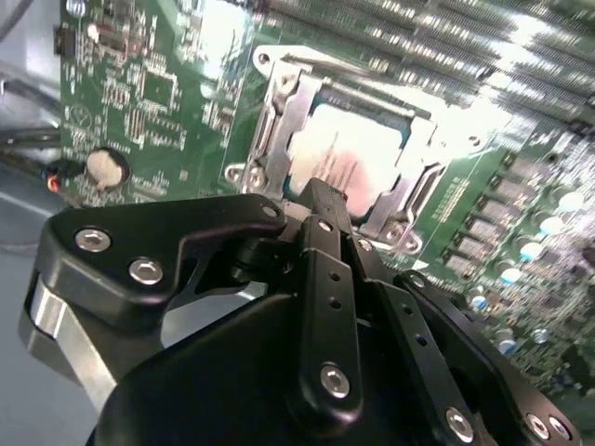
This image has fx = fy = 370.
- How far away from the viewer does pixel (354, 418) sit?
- 2.4 inches.
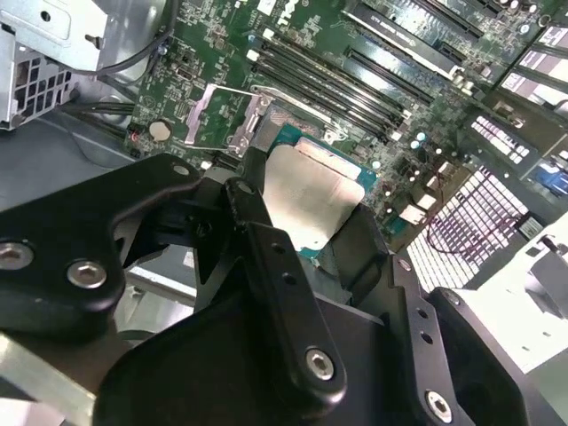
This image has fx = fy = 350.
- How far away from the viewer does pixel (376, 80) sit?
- 12.5 inches.
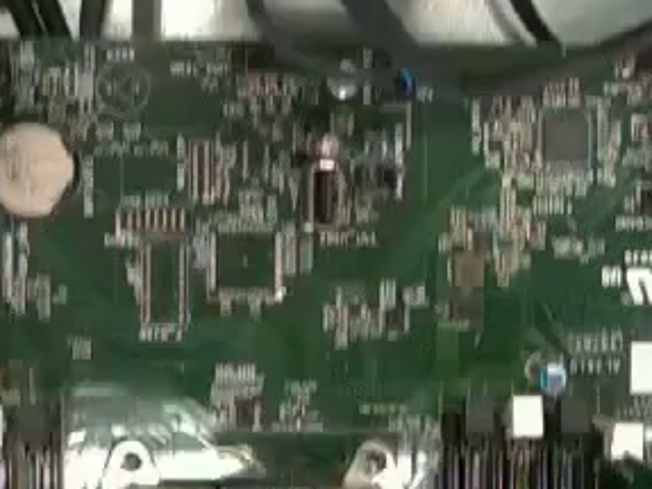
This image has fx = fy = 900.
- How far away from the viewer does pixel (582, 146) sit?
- 8.6 inches.
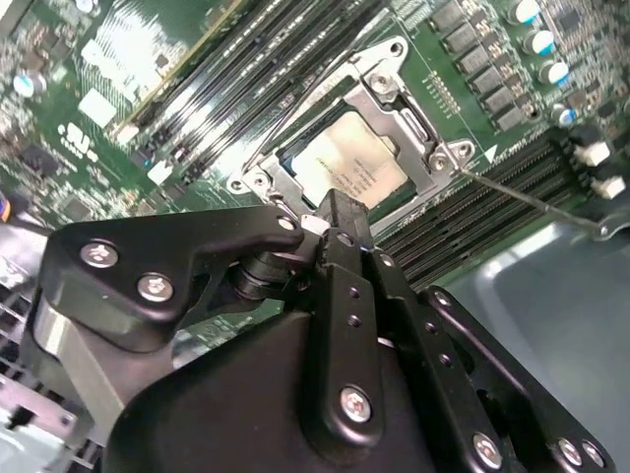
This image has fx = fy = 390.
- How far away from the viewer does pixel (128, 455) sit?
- 1.9 inches.
